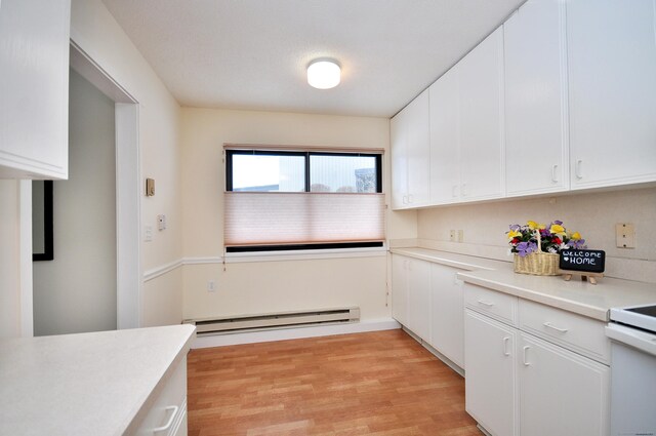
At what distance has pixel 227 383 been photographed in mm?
2191

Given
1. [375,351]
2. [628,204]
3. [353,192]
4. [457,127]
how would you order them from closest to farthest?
[628,204]
[457,127]
[375,351]
[353,192]

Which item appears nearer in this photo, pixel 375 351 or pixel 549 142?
pixel 549 142

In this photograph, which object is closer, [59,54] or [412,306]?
[59,54]

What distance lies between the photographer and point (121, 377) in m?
0.74

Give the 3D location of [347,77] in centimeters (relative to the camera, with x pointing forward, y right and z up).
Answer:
(240, 17, 123)

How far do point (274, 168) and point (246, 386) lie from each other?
2110 mm

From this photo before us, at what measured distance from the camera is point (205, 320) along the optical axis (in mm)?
2842

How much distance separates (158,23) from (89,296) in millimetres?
1880

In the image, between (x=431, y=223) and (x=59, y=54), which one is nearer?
(x=59, y=54)

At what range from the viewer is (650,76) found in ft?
3.59

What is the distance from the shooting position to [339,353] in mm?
2654

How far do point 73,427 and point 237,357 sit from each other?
7.47ft

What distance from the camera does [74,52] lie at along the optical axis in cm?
138

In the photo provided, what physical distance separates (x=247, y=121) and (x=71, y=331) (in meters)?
2.37

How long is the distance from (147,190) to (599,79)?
2.76m

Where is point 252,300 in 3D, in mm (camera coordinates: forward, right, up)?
(3020, -829, -902)

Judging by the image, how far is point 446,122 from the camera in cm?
234

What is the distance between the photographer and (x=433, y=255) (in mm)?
2516

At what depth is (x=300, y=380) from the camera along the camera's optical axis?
2.21 metres

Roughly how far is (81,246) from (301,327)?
2.08 metres

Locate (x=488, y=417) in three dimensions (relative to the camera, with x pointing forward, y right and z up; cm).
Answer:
(154, 90, -111)

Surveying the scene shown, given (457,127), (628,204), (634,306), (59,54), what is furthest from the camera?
(457,127)
